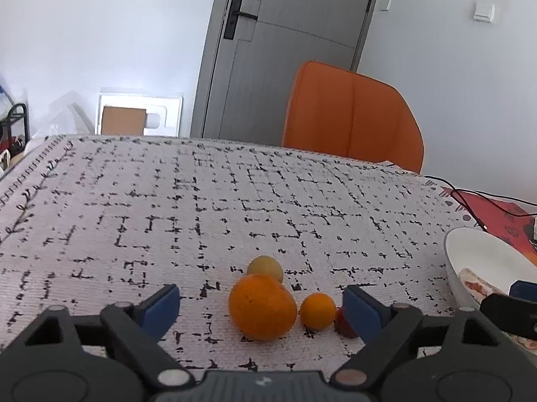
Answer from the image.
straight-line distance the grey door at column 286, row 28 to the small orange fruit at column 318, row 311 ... 63.6 in
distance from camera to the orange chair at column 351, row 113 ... 30.6 in
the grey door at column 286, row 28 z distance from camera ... 54.8 in
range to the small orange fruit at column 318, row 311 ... 7.4 in
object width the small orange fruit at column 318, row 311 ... 1.0 in
